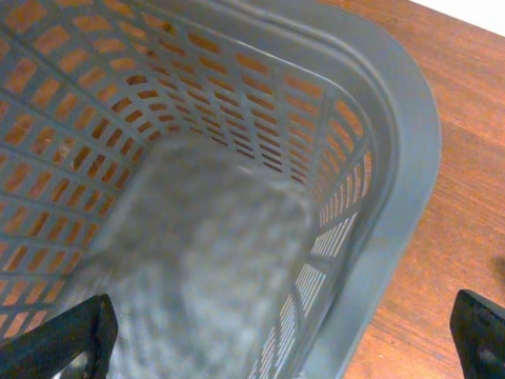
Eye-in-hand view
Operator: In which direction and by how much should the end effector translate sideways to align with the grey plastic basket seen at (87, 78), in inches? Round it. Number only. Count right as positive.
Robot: -7
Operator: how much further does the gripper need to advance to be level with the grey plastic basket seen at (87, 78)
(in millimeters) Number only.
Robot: 238
